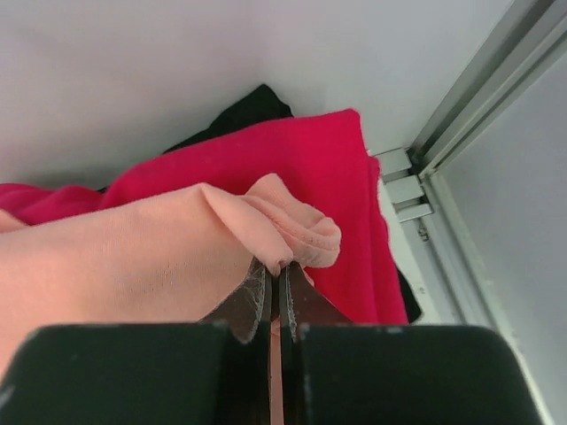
- How far away from the viewer does point [421, 82] sit?
1) 41.1 cm
2) 23.6 cm
3) 71.5 cm
- 2
- What is the direct line distance between point [368, 212] and point [273, 34]?
1) 9.4 cm
2) 15.4 cm
- 1
- Hey, which is nearer the camera, point [91, 150] or point [303, 16]?
1) point [303, 16]
2) point [91, 150]
- 1
- Say the depth of point [273, 34].
1) 27.1 cm
2) 15.8 cm
3) 5.4 cm
4) 9.2 cm
- 2
